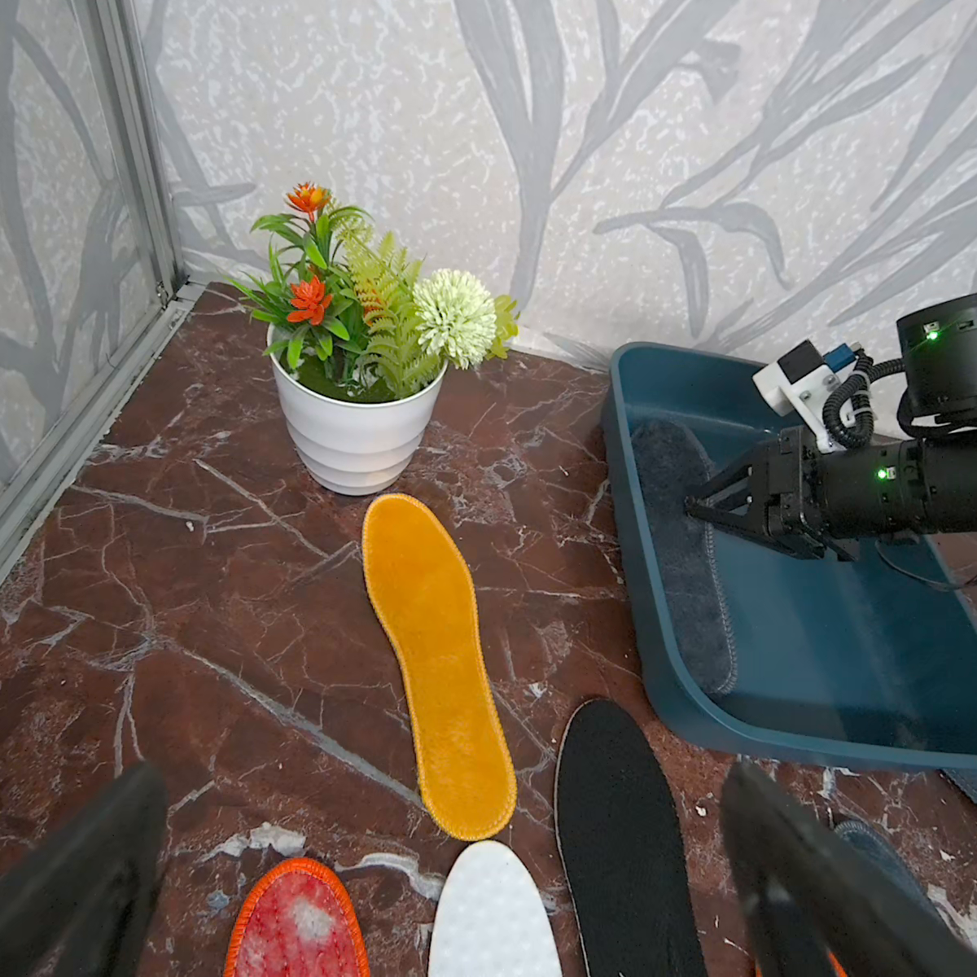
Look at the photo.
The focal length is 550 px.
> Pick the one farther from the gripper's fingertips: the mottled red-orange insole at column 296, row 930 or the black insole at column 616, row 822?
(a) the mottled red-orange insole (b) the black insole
b
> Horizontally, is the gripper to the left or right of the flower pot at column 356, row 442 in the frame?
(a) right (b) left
a
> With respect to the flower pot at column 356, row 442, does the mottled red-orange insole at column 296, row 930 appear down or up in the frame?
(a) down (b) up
a
